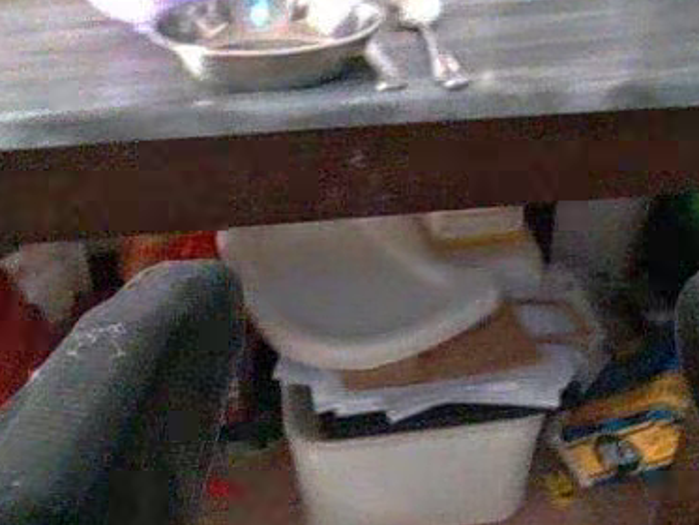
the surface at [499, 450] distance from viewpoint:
90.9 centimetres
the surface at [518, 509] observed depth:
100.4 centimetres
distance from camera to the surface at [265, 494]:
103.9 centimetres
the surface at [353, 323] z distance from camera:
90.9 centimetres
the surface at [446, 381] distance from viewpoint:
86.3 centimetres
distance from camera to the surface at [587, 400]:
96.1 centimetres
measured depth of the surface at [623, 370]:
92.6 centimetres
